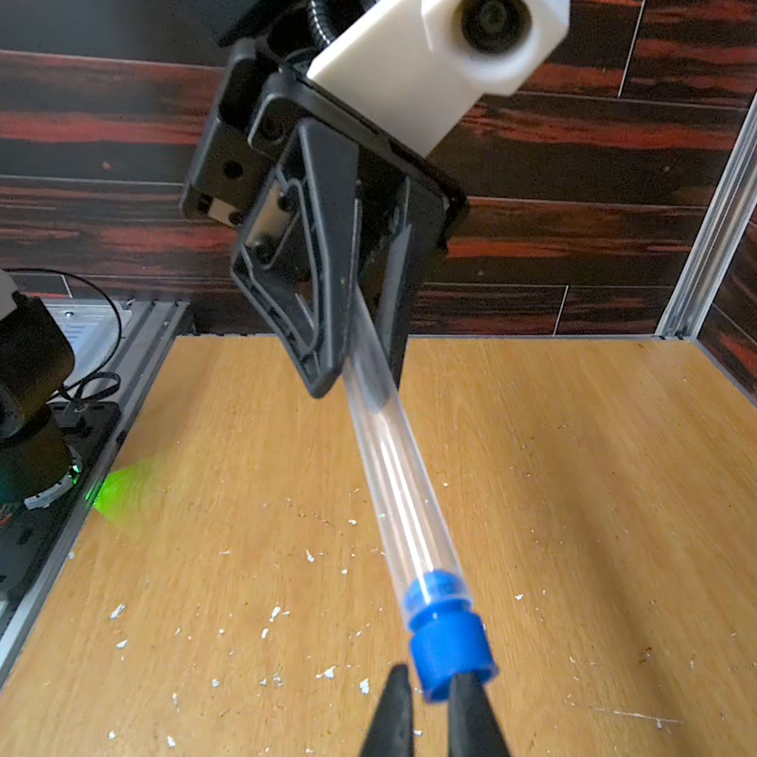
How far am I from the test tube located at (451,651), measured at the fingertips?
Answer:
0.012 meters
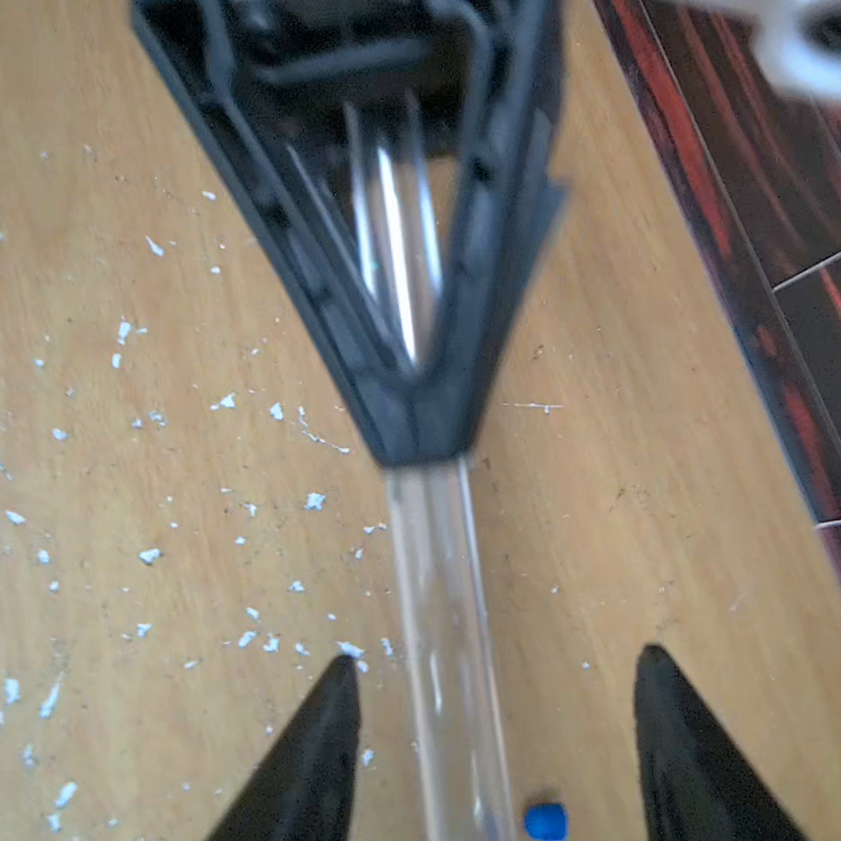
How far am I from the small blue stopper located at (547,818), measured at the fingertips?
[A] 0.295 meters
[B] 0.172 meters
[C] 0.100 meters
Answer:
A
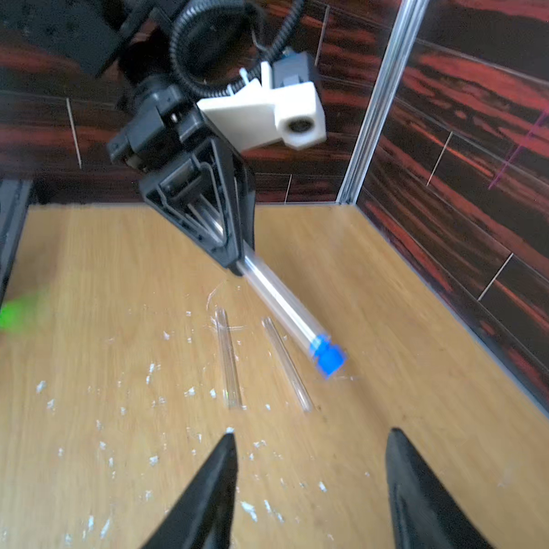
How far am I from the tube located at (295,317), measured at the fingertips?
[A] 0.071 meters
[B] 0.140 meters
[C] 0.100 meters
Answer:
C
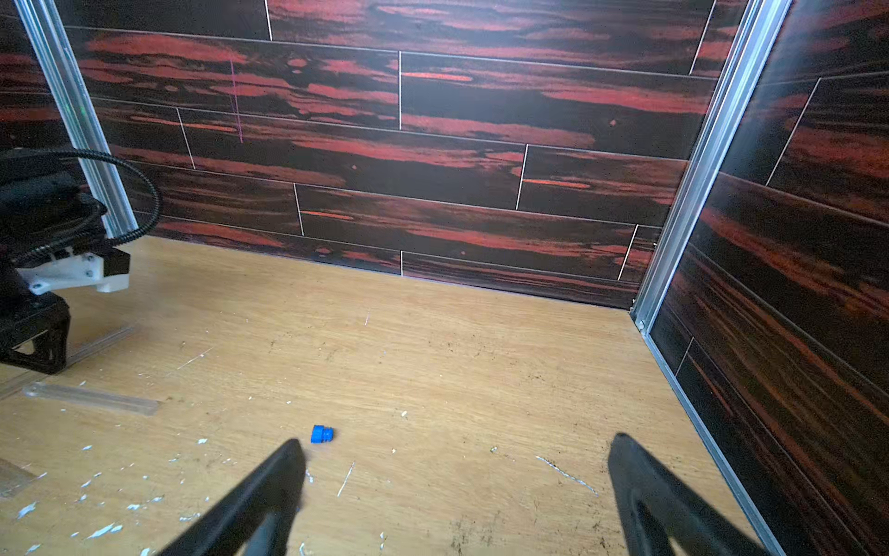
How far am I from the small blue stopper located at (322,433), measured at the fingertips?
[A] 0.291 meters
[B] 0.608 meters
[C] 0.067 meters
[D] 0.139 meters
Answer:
A
